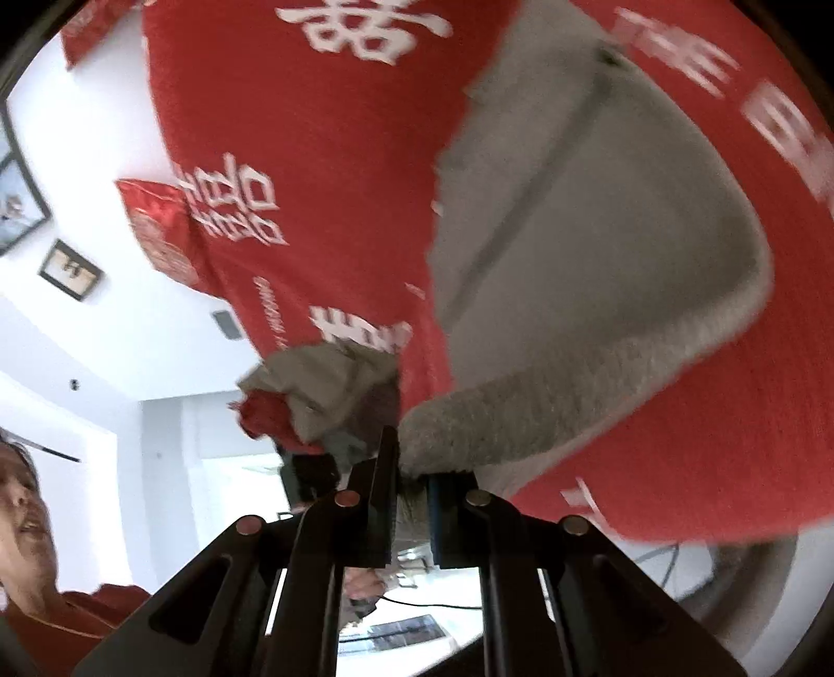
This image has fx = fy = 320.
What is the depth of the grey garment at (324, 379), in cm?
109.4
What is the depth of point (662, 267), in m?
0.123
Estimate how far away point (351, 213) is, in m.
0.532
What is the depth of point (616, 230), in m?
0.146
